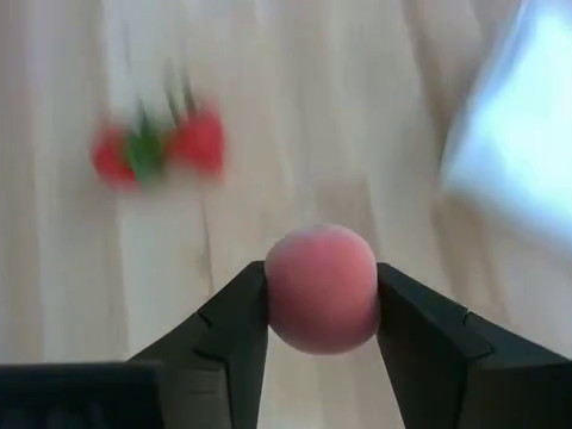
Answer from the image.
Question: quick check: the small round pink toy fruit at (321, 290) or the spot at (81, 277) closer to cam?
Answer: small round pink toy fruit at (321, 290)

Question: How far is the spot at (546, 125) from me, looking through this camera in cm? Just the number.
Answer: 17.7

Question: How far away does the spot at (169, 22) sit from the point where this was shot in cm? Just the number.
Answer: 22.6

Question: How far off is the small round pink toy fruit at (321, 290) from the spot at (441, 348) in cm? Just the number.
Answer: 2.9

